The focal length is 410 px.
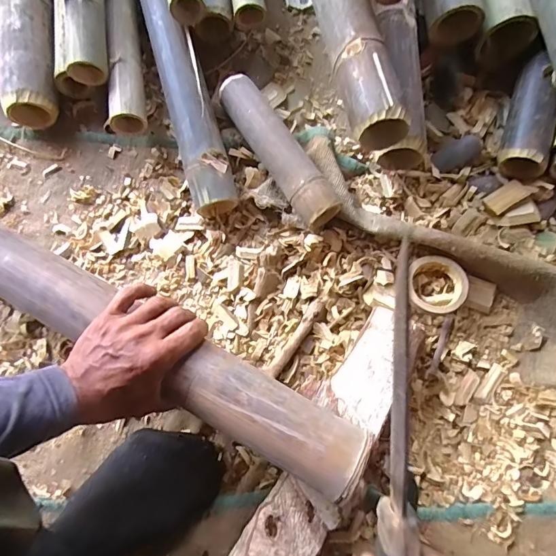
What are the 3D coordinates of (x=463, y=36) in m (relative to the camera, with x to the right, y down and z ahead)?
(0.247, -0.322, 0.552)

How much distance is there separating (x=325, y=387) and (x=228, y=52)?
494mm

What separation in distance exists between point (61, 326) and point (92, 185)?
0.219m

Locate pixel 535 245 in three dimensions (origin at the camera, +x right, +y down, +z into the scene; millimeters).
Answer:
(325, -41, 522)

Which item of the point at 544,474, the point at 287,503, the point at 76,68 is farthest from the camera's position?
the point at 76,68

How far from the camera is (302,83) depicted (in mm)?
598

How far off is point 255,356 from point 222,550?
21.0cm

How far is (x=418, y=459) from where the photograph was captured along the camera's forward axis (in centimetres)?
48.3

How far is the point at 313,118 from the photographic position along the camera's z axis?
57.9 cm

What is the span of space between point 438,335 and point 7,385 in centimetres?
45.9

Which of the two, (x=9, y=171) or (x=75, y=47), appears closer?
(x=75, y=47)

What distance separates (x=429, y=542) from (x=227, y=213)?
0.444 meters

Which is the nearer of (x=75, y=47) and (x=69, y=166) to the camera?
(x=75, y=47)

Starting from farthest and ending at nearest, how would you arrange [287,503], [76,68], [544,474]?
[76,68]
[544,474]
[287,503]

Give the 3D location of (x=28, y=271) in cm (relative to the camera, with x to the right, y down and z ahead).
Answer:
(-27.2, -0.7, 45.1)

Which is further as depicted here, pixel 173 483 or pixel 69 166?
pixel 69 166

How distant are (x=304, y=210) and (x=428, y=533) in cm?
38.0

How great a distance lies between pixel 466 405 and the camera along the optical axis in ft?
1.639

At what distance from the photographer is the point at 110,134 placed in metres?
0.577

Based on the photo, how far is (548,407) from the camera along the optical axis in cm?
49.1

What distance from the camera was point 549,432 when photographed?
48.6cm

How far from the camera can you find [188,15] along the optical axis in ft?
1.753

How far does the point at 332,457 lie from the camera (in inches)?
14.88
